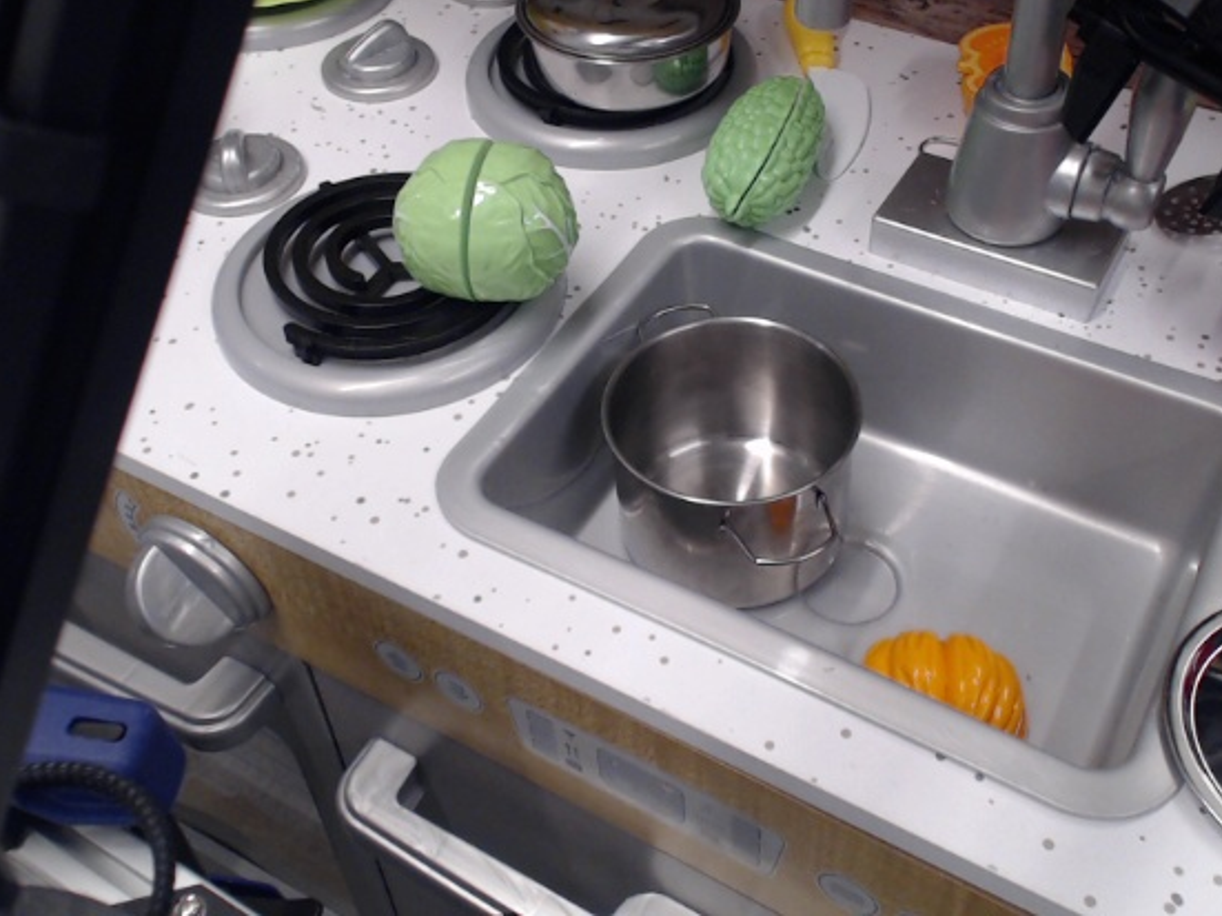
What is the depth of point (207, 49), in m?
0.15
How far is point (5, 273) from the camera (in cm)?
14.8
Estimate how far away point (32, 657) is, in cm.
18.2
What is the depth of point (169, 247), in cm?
16.0
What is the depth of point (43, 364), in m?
0.16
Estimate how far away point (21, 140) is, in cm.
14.3
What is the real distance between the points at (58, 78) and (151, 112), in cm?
1.1
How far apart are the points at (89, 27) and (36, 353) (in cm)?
4.0
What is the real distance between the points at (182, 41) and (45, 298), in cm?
3.4
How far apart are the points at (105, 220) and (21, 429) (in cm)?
2.9
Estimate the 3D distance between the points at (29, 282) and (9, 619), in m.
0.05
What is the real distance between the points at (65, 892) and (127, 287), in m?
0.18
